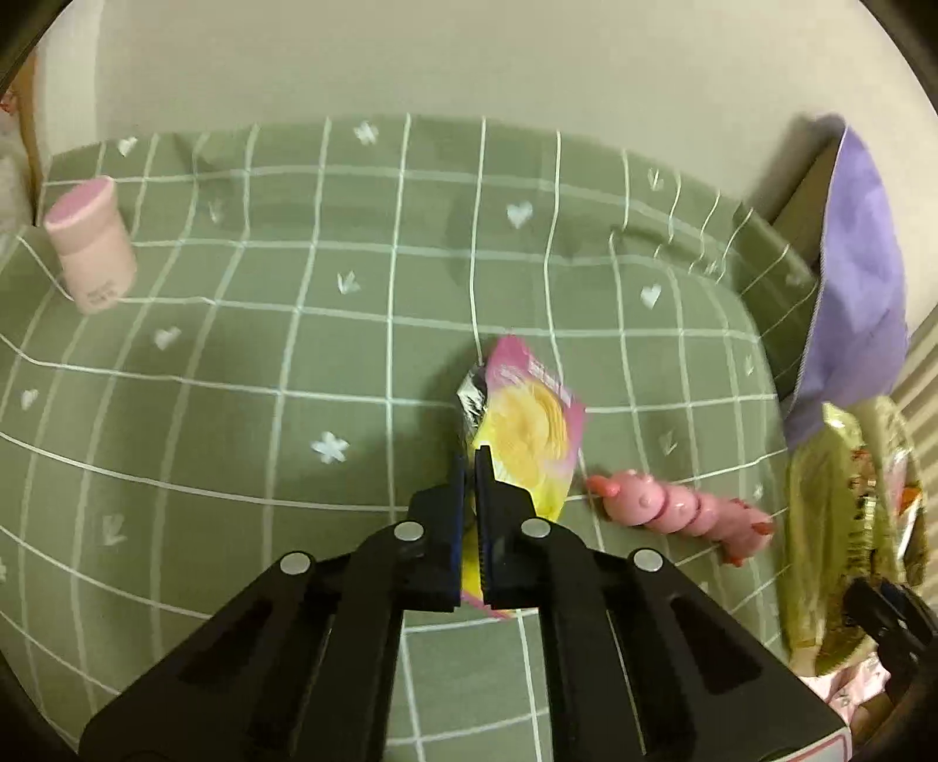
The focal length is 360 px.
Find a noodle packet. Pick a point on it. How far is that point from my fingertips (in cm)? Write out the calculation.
Where the fingertips would meet: pixel (464, 470), depth ≈ 13.1 cm
Noodle packet: pixel (519, 411), depth ≈ 14.2 cm
Ahead = object depth - fingertip depth = 14.2 - 13.1 = 1.1 cm
Right of the fingertips ≈ 2.2 cm
Down from the fingertips ≈ -2.1 cm
Straight-line distance = sqrt(ahead^2 + right^2 + down^2) = sqrt(1.1^2 + 2.2^2 + (-2.1)^2) = 3.2 cm
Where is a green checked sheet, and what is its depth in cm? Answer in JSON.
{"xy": [262, 403], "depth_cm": 13.7}
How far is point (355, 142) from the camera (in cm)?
17.3
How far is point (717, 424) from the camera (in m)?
0.20
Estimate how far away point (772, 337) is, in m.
0.26
